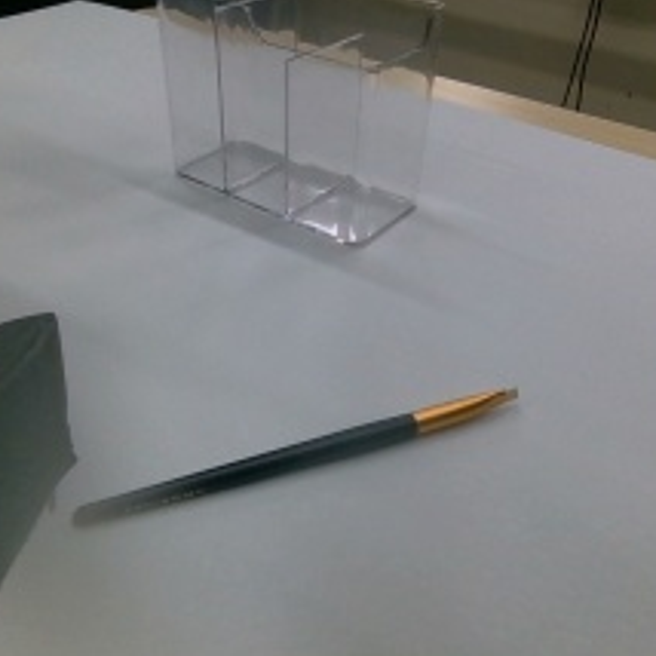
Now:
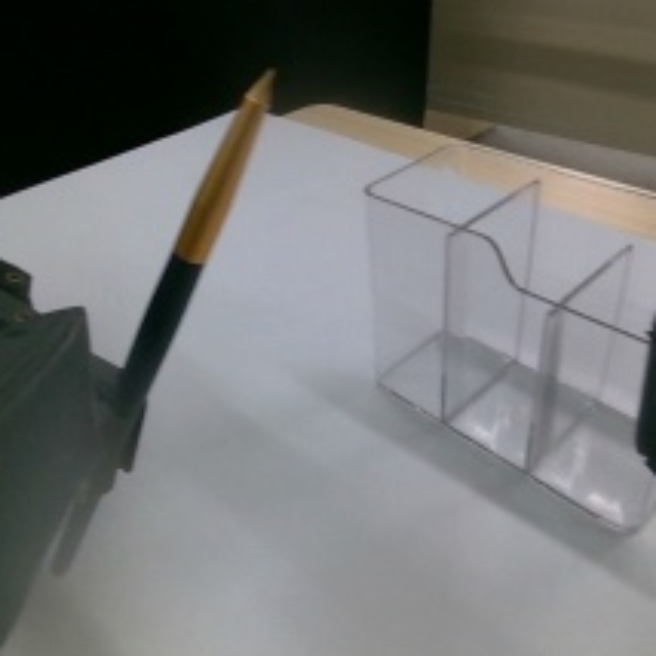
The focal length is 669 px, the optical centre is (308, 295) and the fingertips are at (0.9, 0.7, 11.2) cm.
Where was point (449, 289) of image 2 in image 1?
[222, 94]
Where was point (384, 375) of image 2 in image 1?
[182, 168]
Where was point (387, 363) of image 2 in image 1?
[185, 161]
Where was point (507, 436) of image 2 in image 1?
[272, 192]
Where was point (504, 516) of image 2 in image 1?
[264, 243]
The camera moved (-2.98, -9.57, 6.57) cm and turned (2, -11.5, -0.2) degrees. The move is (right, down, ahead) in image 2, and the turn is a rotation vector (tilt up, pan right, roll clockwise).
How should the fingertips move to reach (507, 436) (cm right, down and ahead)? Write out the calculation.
Same point in image 1: (272, 192)
Lens distortion: small
Without the rotation = (272, 192) rotated by (-2, 11.5, 0.2) degrees = (407, 215)
Disparity in y = 215 - 436 = -221 px
Pixels from centre = 215 - 295 = -80 px
Depth = (focal length * move down - pixels from centre * move ahead) / disparity = (669 * (-9.57) - (-80) * 6.57) / (-221) = (-6402.33 - (-525.6)) / (-221) = -5876.73 / (-221) = 26.6 cm
Right of the camera = (x - centre x) * depth / focal length = (507 - 308) * 26.6 / 669 = 7.9 cm
Down from the camera = (y - centre y) * depth / focal length = (436 - 295) * 26.6 / 669 = 5.6 cm
Offset = (right, down, depth) - fingertips = (7.9, 5.6, 26.6) - (0.9, 0.7, 11.2) = (7.0, 4.9, 15.4) cm
Between the fingers? no
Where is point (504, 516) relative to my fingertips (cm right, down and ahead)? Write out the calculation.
Same point in image 1: (264, 243)
Lens distortion: small
Without the rotation = (264, 243) rotated by (-2, 11.5, 0.2) degrees = (399, 266)
Disparity in y = 266 - 516 = -250 px
Pixels from centre = 266 - 295 = -29 px
Depth = (focal length * move down - pixels from centre * move ahead) / disparity = (669 * (-9.57) - (-29) * 6.57) / (-250) = (-6402.33 - (-190.53)) / (-250) = -6211.8 / (-250) = 24.8 cm
Right of the camera = (x - centre x) * depth / focal length = (504 - 308) * 24.8 / 669 = 7.3 cm
Down from the camera = (y - centre y) * depth / focal length = (516 - 295) * 24.8 / 669 = 8.2 cm
Offset = (right, down, depth) - fingertips = (7.3, 8.2, 24.8) - (0.9, 0.7, 11.2) = (6.4, 7.5, 13.6) cm
Between the fingers? no
